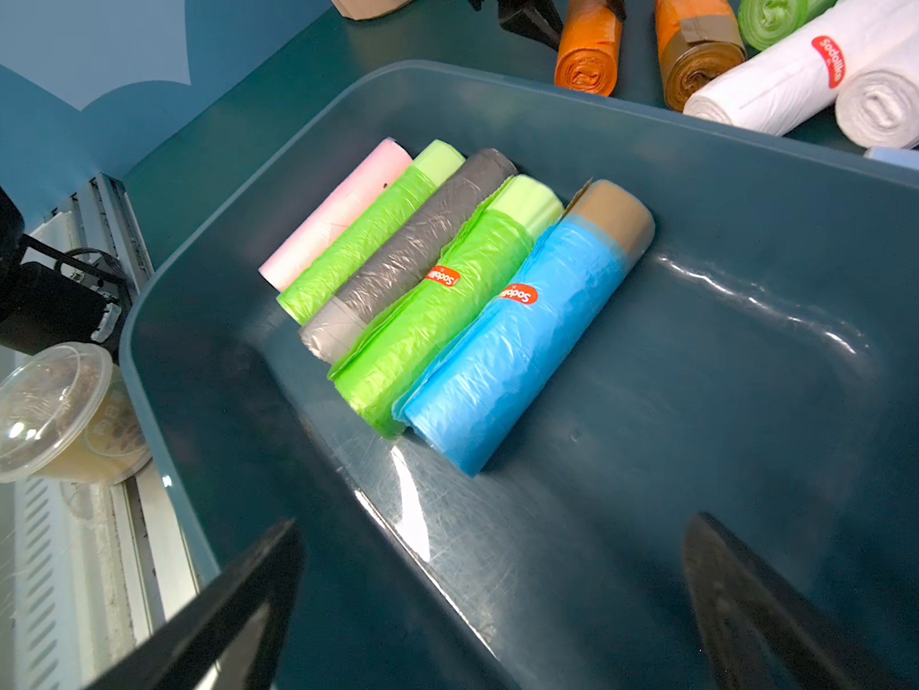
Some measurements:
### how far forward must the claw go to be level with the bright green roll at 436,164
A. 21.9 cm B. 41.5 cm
A.

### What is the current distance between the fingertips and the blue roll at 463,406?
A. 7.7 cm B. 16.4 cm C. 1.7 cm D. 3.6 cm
A.

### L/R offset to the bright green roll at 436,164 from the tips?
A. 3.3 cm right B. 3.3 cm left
B.

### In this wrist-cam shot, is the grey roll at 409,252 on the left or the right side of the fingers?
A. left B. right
A.

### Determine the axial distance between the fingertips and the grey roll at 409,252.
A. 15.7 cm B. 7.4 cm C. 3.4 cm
A.

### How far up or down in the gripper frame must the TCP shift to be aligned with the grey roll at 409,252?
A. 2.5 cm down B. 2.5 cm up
B.

